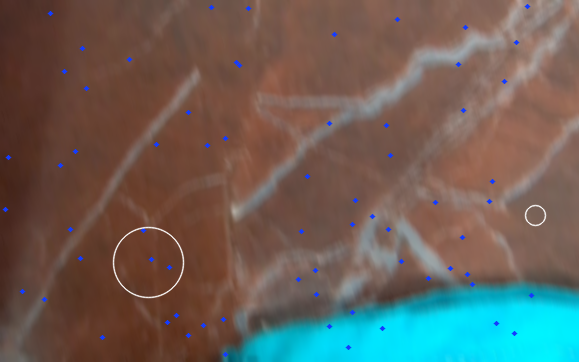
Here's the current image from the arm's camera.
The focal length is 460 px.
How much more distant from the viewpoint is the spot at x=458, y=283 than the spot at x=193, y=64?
Depth difference is 2.7 cm.
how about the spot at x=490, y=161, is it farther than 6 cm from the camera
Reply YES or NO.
YES
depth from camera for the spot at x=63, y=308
It's roughly 8.9 cm from the lens.
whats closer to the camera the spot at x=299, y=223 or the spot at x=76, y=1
The spot at x=76, y=1 is closer.
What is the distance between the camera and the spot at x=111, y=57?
I'd estimate 8.4 cm.
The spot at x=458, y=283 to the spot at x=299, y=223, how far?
That's roughly 4.2 cm.
